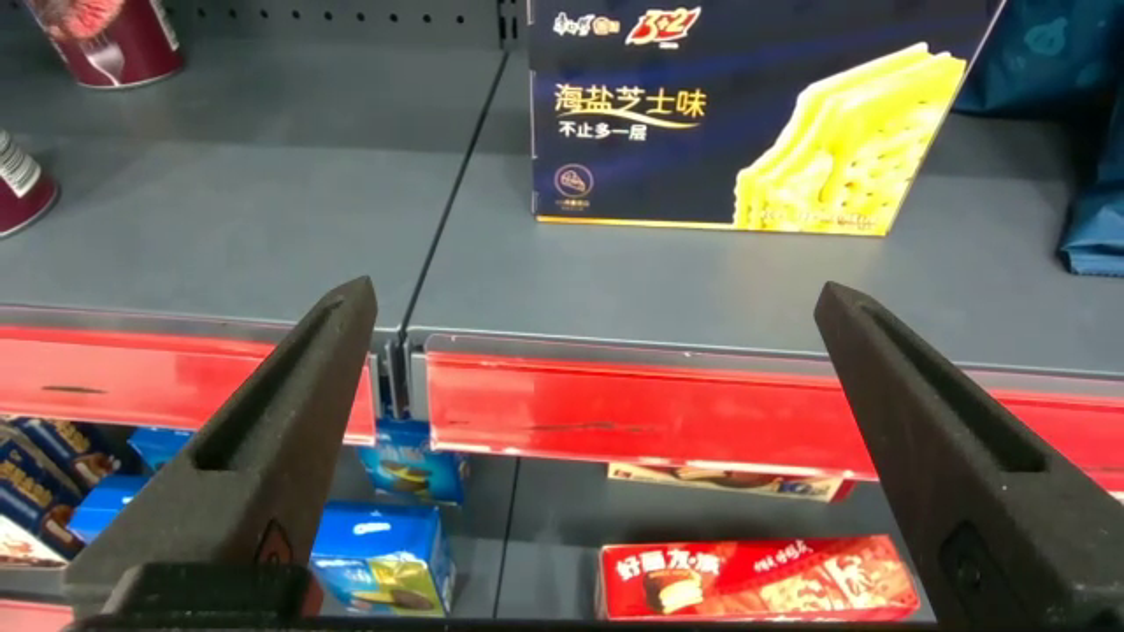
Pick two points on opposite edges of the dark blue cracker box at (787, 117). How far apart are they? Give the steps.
Actual size ≈ 16.3 cm
Edges: (533, 117), (943, 117)
Apparent size = 943 - 533 = 410 px
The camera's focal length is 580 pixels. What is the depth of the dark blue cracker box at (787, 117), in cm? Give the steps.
Distance = focal length · actual size / apparent size = 580 · 16.3 / 410 = 23.1 cm
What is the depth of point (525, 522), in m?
0.60
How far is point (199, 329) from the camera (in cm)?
22.6
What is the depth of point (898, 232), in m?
0.27
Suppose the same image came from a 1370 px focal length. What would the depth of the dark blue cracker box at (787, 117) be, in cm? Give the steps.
Distance = focal length · actual size / apparent size = 1370 · 16.3 / 410 = 54.5 cm
